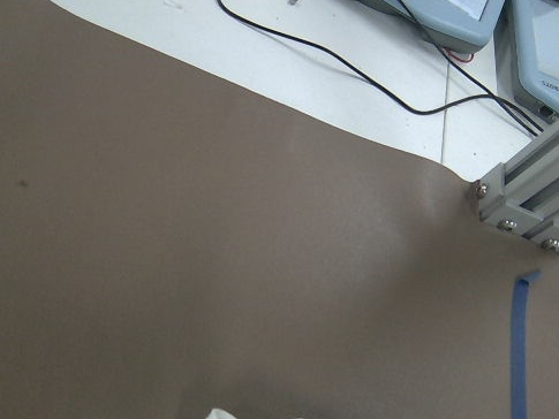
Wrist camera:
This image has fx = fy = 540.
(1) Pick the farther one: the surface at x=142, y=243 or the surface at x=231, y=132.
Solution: the surface at x=231, y=132
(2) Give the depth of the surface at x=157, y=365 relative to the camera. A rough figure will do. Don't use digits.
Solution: two hundred thirty millimetres
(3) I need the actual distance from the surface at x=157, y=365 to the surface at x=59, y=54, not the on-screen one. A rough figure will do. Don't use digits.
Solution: one hundred eighty-two millimetres
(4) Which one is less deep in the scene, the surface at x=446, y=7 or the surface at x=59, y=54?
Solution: the surface at x=59, y=54
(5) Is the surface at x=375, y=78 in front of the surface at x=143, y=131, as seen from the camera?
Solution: no
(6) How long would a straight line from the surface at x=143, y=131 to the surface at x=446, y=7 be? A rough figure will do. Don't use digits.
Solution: four hundred thirty-four millimetres
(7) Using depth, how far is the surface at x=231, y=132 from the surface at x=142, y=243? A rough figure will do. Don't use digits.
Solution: ninety millimetres
